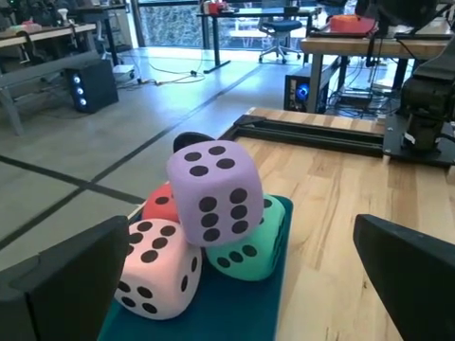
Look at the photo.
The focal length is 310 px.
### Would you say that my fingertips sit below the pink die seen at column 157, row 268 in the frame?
no

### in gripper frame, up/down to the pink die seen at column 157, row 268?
down: 12.7 cm

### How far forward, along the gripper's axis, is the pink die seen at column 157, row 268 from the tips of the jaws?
roughly 14.4 cm

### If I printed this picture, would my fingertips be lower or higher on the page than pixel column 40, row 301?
higher

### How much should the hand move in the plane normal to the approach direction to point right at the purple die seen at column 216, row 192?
left: 1.2 cm / down: 5.2 cm

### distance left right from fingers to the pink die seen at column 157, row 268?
left: 6.7 cm

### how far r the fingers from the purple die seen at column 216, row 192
roughly 15.9 cm

